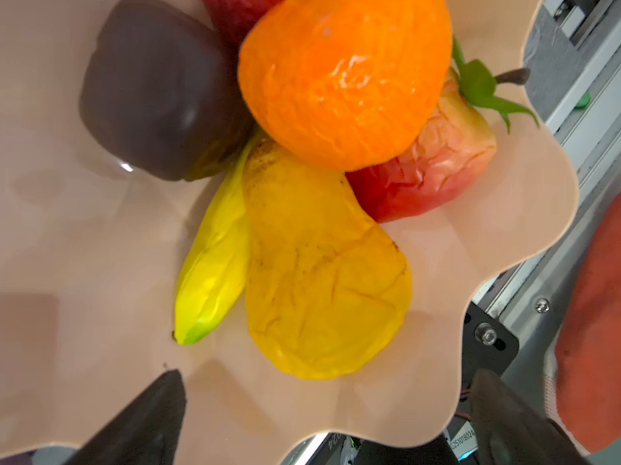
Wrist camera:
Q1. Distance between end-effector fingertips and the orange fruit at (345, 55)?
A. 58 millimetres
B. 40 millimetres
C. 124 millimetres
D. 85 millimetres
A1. D. 85 millimetres

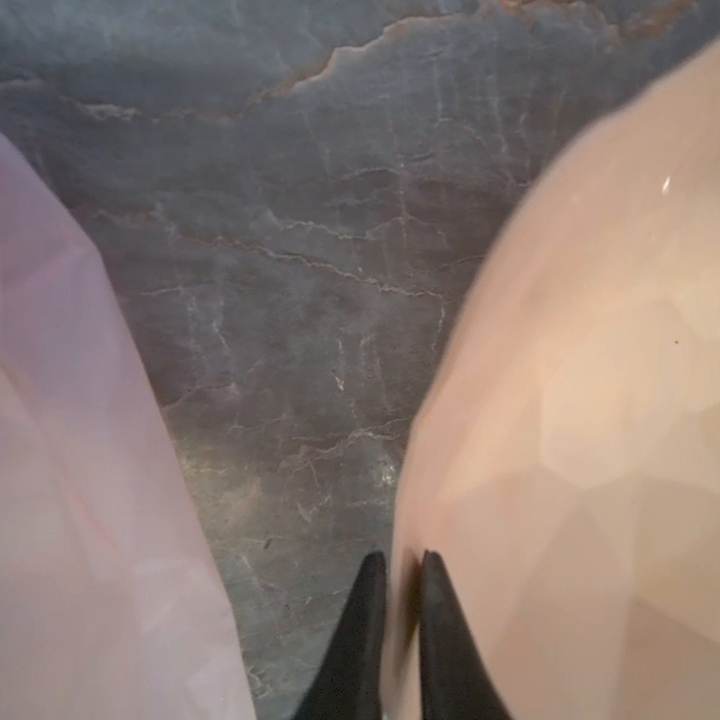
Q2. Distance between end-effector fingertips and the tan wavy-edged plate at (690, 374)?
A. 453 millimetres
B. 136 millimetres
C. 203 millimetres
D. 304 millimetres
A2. B. 136 millimetres

